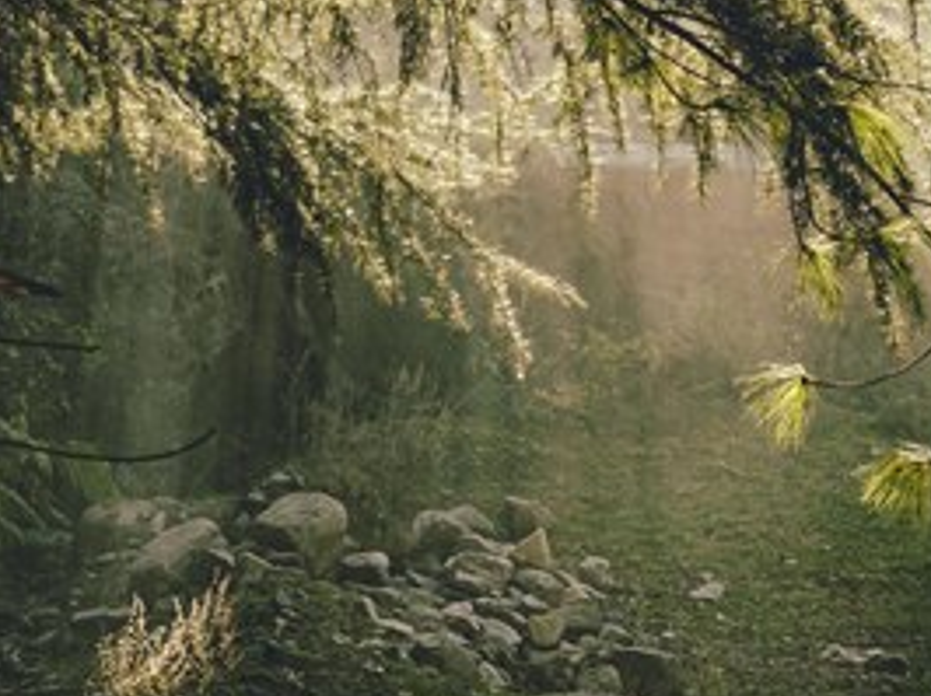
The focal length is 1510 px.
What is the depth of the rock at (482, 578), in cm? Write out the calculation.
Edges: (444, 571), (509, 579)
True size ≈ 31.3 cm
Size in pixels = √((509 - 444)² + (579 - 571)²) = 65 px
Depth = focal length · true size / size in pixels = 1510 · 31.3 / 65 = 727.1 cm
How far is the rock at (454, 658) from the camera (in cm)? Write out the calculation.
Edges: (411, 646), (488, 679)
True size ≈ 33.1 cm
Size in pixels = √((488 - 411)² + (679 - 646)²) = 84 px
Depth = focal length · true size / size in pixels = 1510 · 33.1 / 84 = 595.0 cm
